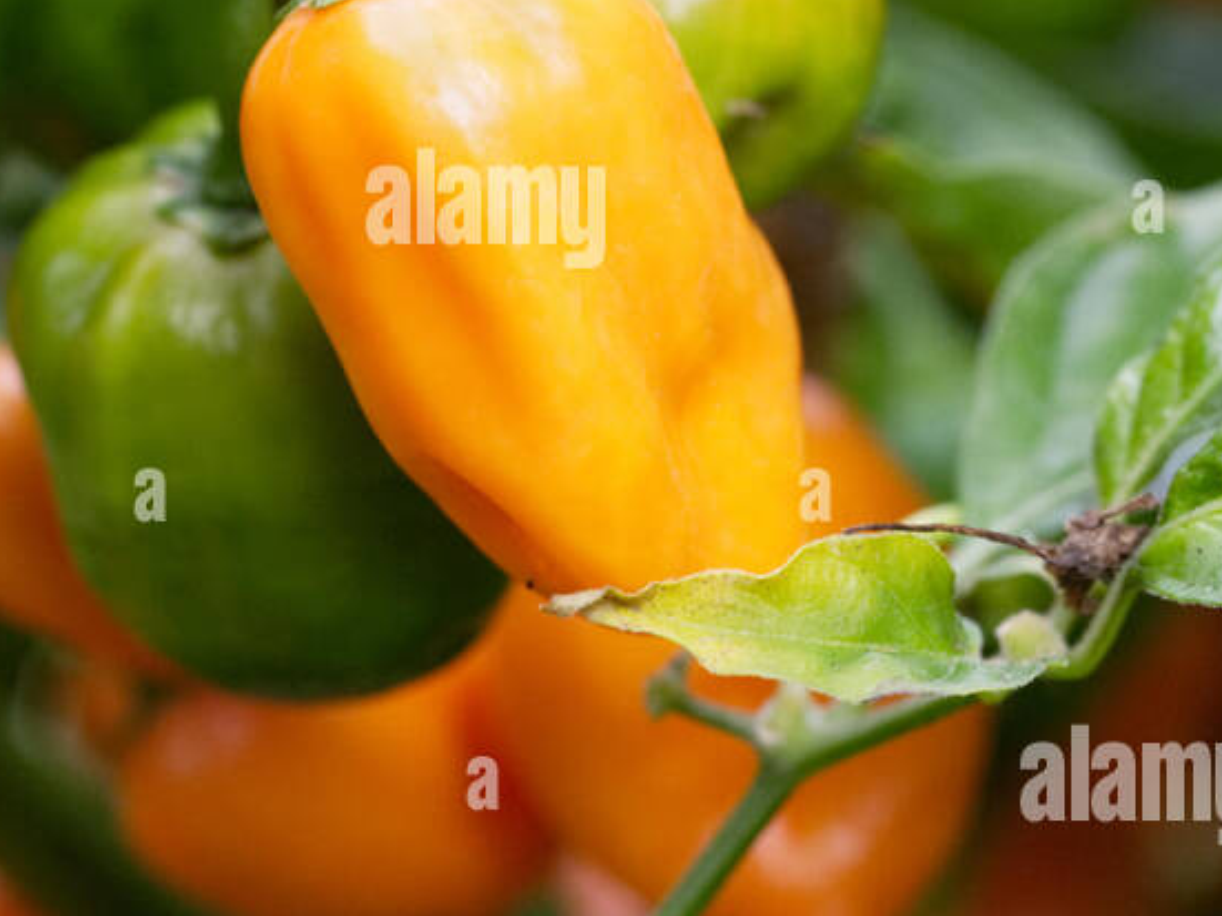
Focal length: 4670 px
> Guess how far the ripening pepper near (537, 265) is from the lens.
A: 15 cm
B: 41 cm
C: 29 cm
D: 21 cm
C
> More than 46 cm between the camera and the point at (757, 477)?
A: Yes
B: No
B
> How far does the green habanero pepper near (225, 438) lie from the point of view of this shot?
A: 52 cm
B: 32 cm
B
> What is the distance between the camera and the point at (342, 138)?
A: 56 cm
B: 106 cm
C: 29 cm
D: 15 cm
C
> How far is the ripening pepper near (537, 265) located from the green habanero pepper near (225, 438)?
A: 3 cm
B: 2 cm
A
